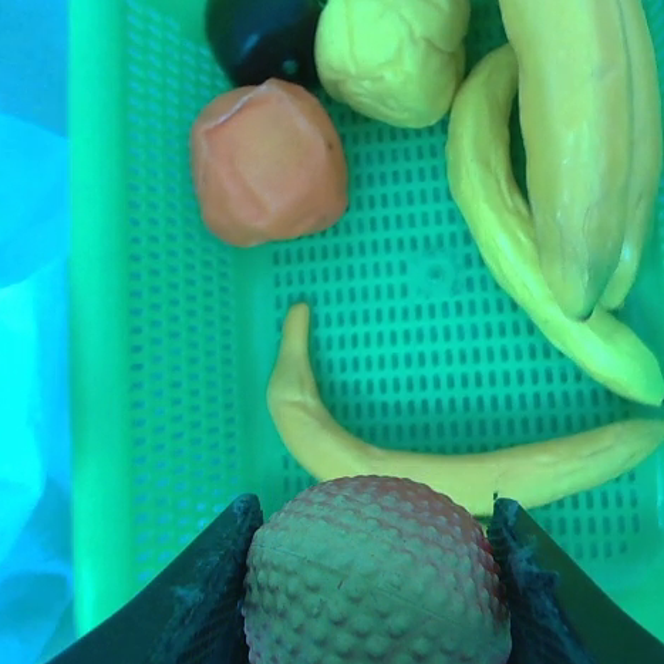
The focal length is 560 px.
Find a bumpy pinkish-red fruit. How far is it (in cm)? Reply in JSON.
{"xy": [376, 597], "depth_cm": 7.0}
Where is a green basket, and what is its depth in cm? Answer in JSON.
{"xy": [97, 354], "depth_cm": 20.7}
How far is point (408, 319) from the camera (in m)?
0.281
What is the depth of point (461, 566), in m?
0.076
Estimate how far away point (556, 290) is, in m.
0.203
